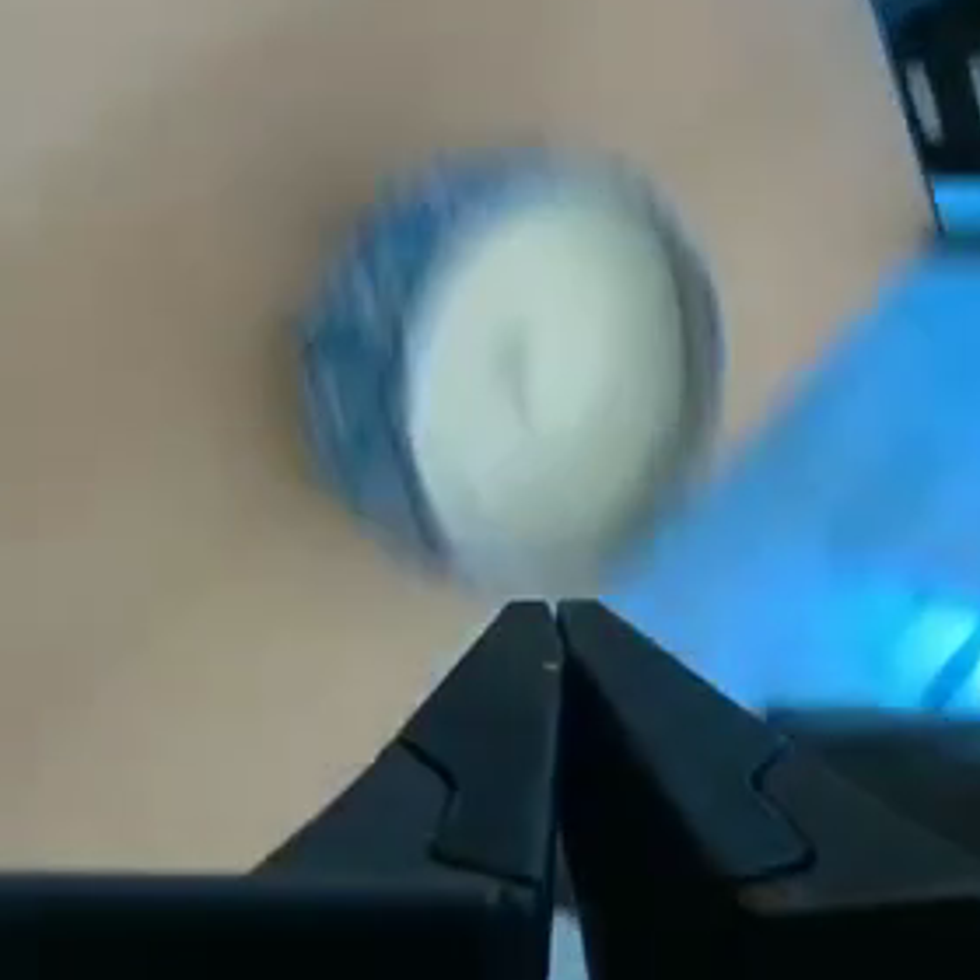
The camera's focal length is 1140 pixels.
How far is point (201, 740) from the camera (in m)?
0.174
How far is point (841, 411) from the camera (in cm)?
181.9
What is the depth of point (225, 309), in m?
0.163
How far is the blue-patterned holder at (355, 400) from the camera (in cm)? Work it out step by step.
Physical size ≈ 6.5 cm
Edges: (403, 546), (632, 174)
Size in the image = √((632 - 403)² + (546 - 174)²) = 437 px
Distance from the camera = focal length · physical size / size in the image = 1140 · 6.5 / 437 = 17.0 cm
